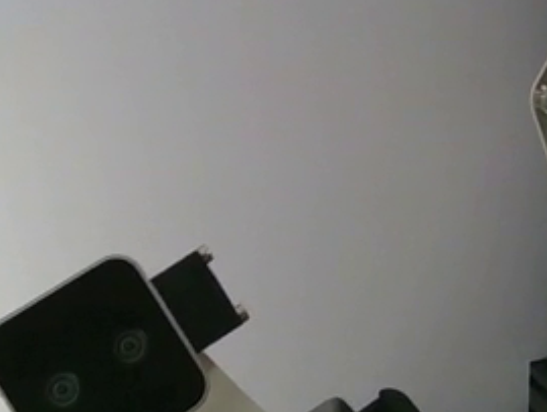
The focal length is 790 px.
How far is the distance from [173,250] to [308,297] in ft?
0.37

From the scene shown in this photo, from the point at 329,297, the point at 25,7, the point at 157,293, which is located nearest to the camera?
the point at 157,293

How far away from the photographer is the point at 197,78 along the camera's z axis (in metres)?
0.58

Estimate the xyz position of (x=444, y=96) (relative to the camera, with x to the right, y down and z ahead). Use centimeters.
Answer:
(13.1, -8.3, 60.6)

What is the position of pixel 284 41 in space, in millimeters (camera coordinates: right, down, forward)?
(8, -121, 585)

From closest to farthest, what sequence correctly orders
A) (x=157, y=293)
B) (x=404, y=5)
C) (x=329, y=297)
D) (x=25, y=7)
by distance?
1. (x=157, y=293)
2. (x=25, y=7)
3. (x=404, y=5)
4. (x=329, y=297)

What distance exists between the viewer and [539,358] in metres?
0.66

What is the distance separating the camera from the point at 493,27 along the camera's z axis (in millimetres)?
600

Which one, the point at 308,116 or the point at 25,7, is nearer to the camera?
the point at 25,7

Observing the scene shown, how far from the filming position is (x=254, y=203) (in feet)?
1.99

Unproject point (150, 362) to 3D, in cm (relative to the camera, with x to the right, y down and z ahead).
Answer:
(-2.9, 3.7, 18.7)

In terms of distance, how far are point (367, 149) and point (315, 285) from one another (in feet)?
0.38

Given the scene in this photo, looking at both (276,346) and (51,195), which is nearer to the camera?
(51,195)

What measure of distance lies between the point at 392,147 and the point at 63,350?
0.46 meters

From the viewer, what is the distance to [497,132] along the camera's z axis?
24.27 inches

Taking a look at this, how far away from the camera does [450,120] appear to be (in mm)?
611

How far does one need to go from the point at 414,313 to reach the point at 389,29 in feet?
0.74

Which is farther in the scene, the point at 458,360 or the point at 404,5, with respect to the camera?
the point at 458,360

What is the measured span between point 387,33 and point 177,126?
17.2 centimetres

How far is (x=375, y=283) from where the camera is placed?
63.1cm

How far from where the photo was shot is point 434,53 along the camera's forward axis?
1.966 ft

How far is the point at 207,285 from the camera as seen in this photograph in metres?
0.20

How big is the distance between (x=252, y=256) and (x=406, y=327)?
0.14m
